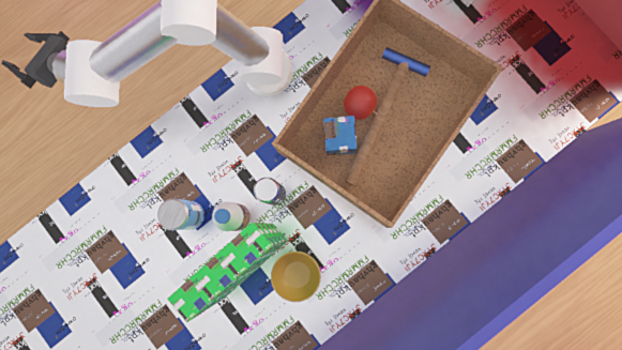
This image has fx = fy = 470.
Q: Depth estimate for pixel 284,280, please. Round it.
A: 41 inches
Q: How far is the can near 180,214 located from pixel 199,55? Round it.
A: 45 inches
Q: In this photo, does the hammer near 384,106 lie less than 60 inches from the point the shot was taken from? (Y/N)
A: Y
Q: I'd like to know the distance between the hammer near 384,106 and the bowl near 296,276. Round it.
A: 17 inches
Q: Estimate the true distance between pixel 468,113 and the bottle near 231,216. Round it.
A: 21 inches
